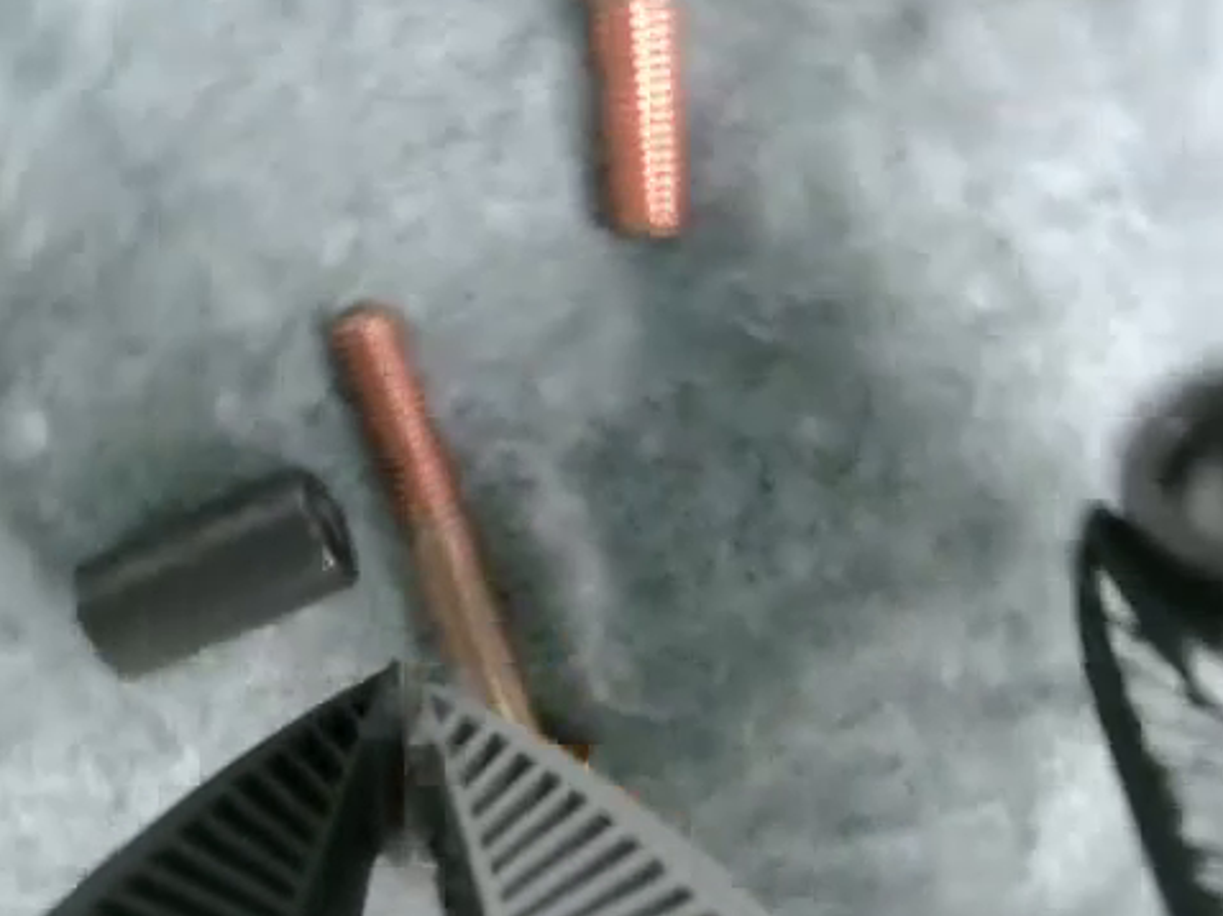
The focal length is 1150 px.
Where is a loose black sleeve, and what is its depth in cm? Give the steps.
Position in the image: (211, 574)
Endpoints: (83, 624), (343, 516)
Span in pixels = sqrt((343 - 83)^2 + (624 - 516)^2) = 282 px
Real span: about 3.7 cm
Distance = focal length * real span / span in pixels = 1150 * 3.7 / 282 = 15.1 cm
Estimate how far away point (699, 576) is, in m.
0.158
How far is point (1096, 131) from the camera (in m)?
0.139
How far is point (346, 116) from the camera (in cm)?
14.3
